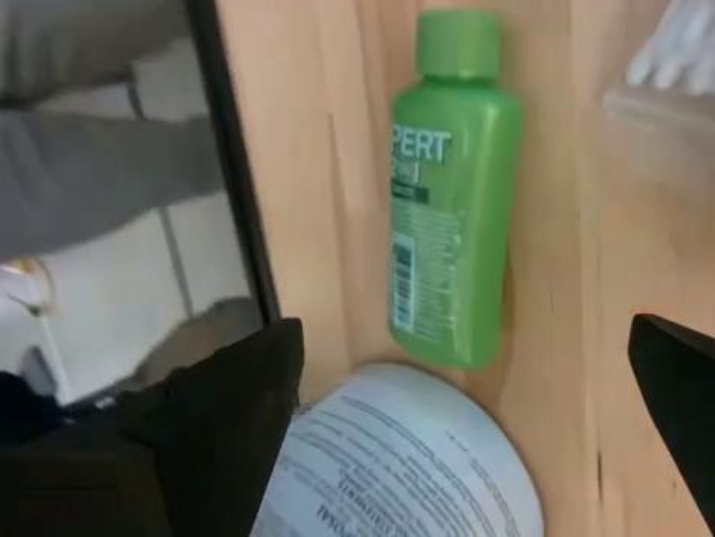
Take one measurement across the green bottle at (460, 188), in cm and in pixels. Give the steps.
Physical size ≈ 3.3 cm
Endpoints: (392, 188), (514, 189)
Size in the image = √((514 − 392)² + (189 − 188)²) = 122 px
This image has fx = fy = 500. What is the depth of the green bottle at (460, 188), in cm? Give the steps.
Distance from the camera = focal length × physical size / size in the image = 500 × 3.3 / 122 = 13.5 cm
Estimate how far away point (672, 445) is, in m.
0.097
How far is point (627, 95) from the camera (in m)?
0.124
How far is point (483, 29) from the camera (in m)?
0.122
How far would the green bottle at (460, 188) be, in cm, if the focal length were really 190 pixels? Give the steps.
Distance from the camera = focal length × physical size / size in the image = 190 × 3.3 / 122 = 5.1 cm
